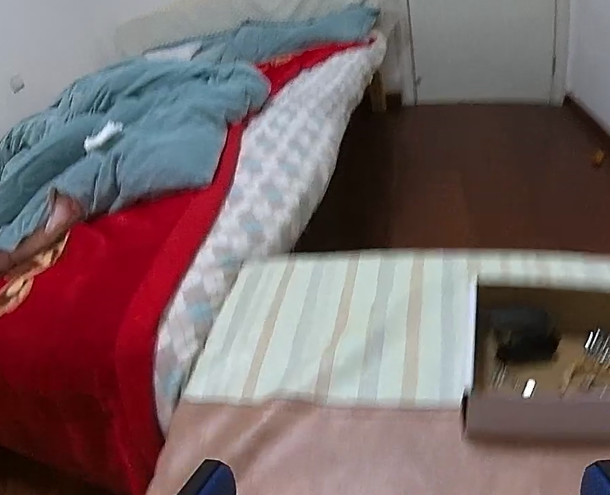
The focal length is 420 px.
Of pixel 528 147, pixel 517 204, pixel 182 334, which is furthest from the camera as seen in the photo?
pixel 528 147

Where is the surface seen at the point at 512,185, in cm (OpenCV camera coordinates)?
(75.0, -25.9, 142.2)

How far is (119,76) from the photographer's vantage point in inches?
41.26

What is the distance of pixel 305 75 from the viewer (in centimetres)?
130.8

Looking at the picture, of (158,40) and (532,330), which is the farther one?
(158,40)

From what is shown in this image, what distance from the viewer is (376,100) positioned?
2255 millimetres

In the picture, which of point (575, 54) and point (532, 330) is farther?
point (575, 54)

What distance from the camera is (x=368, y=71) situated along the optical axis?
4.803 feet

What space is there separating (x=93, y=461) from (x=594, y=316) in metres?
0.688

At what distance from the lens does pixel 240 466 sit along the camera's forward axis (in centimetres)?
33.4

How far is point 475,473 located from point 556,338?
0.149m

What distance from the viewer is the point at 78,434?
50.5 cm

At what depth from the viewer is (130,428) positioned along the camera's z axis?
1.467 ft

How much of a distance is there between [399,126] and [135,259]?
1763 mm

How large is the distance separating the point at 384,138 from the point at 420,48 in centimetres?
67.0

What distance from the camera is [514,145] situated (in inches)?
66.08

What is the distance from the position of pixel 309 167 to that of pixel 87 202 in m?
0.439

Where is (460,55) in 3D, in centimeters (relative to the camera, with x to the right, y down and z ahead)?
(78.0, -111.7, 208.4)

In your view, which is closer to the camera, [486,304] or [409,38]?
[486,304]

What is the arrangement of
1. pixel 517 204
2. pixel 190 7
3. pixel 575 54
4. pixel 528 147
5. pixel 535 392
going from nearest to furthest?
pixel 535 392, pixel 517 204, pixel 528 147, pixel 575 54, pixel 190 7

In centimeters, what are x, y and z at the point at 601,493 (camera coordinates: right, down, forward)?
(7.0, 5.8, 6.9)

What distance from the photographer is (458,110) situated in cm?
212.7

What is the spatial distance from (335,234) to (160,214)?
31.70 inches
